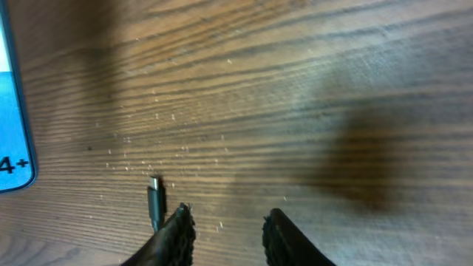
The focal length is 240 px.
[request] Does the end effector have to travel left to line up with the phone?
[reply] yes
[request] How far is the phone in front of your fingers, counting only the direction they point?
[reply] about 2.6 centimetres
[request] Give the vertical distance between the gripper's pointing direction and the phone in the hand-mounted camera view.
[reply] 0.6 centimetres up
